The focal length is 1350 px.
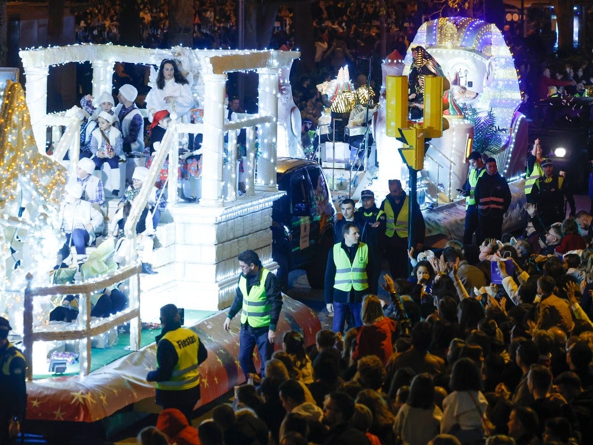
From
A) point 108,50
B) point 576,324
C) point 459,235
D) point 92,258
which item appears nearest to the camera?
point 576,324

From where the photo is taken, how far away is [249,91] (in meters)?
34.3

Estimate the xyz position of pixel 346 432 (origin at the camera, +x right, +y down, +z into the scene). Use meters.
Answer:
(0.28, 1.18, 7.62)

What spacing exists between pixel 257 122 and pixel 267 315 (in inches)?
128

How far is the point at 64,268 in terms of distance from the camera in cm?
1253

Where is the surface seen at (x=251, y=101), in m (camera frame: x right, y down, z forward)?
(-1.04, -2.82, 31.51)

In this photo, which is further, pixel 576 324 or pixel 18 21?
pixel 18 21

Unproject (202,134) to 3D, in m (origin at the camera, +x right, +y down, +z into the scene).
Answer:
(-1.02, -0.95, 14.60)

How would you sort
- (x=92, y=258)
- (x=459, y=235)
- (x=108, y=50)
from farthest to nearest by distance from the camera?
(x=459, y=235) → (x=108, y=50) → (x=92, y=258)

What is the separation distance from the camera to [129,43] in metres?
35.2

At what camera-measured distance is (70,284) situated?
1094cm

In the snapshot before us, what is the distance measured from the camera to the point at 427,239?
19.3 meters

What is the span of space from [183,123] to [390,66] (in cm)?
693

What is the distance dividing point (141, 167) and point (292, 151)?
5.81 meters

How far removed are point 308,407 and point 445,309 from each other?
2628 millimetres

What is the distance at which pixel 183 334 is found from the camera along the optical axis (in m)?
10.4

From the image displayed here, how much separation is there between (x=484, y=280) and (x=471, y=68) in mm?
9817

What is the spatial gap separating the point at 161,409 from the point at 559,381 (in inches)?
172

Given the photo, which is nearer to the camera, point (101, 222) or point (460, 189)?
point (101, 222)

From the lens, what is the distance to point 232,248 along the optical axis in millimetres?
14130

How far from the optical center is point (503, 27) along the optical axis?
1632 inches

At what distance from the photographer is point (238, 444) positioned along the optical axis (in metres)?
7.71

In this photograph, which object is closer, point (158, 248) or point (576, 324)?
point (576, 324)
